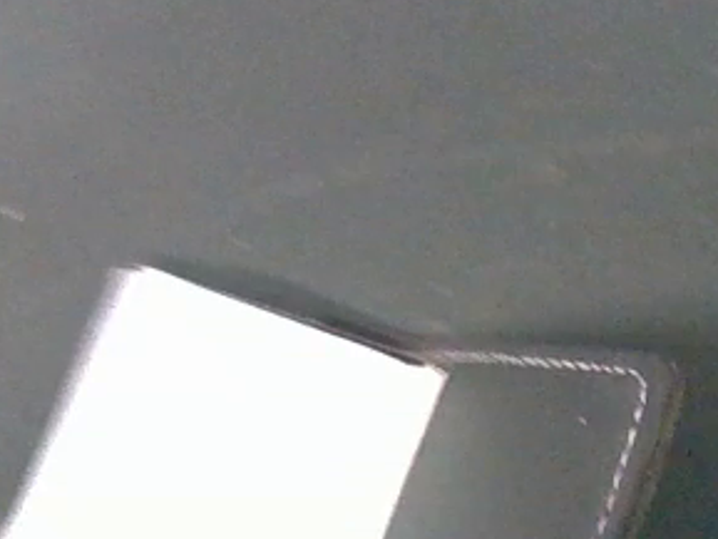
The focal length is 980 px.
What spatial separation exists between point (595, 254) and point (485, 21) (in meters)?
0.063

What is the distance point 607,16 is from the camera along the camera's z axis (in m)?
0.212

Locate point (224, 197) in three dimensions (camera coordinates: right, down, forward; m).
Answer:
(-0.033, -0.017, 0.238)

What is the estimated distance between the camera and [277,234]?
22.7cm

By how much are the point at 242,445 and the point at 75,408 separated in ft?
0.169

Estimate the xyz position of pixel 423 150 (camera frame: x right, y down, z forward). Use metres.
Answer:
(0.014, -0.025, 0.218)

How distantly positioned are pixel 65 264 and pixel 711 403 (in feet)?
0.532

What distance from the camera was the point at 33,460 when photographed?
0.234 metres

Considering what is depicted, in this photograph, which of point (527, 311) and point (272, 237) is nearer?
point (527, 311)

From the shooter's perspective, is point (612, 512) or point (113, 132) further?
point (113, 132)

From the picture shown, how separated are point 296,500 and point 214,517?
2.1 centimetres

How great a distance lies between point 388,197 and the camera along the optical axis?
218mm

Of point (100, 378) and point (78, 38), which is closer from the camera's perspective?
point (100, 378)

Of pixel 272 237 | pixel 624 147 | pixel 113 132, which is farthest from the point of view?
pixel 113 132

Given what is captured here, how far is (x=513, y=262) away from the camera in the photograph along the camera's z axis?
199 mm

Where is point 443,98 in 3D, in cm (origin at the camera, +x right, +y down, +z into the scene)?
(1.8, -3.7, 22.2)

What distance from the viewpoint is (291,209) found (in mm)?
228

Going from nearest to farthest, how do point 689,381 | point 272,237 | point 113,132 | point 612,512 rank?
point 612,512 < point 689,381 < point 272,237 < point 113,132

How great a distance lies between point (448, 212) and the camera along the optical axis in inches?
8.27

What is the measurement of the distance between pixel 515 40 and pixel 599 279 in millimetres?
60

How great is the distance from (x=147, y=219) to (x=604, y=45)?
114 millimetres

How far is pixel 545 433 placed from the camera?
163mm

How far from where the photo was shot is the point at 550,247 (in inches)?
7.76
